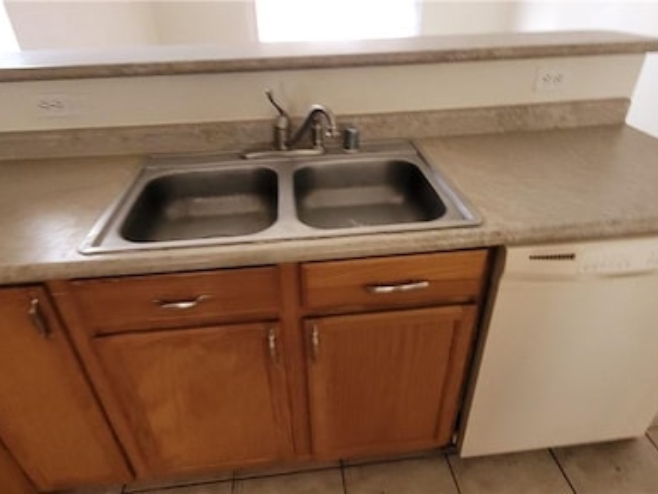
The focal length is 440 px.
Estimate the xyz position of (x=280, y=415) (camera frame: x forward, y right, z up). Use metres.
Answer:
(1.20, -0.13, -0.46)

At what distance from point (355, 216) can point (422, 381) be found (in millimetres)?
507

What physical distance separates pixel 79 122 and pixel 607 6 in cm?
366

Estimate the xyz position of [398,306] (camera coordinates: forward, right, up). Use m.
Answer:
(1.03, 0.16, -0.14)

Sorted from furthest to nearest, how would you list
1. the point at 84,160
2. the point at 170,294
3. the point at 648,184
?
the point at 84,160 > the point at 648,184 > the point at 170,294

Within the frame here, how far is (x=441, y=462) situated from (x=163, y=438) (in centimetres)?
87

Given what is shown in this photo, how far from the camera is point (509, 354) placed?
113 cm

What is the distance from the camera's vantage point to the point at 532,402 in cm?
125

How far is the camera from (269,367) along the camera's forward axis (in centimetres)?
109

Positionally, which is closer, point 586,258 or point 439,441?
point 586,258

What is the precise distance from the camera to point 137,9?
4104 millimetres

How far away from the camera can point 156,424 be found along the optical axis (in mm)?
1157

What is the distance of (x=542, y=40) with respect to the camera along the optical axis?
4.65ft

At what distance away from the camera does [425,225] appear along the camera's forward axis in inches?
36.8

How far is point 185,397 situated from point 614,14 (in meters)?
3.78

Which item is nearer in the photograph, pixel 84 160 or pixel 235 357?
pixel 235 357

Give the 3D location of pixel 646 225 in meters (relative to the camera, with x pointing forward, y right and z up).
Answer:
(0.96, 0.68, 0.05)

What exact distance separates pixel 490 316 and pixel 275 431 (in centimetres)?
66

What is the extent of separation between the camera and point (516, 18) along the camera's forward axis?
4.90 meters

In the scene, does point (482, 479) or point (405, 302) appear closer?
point (405, 302)

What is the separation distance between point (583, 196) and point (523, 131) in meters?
0.49

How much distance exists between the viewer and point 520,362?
1.15 meters

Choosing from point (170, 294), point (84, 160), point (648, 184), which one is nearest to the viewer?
point (170, 294)
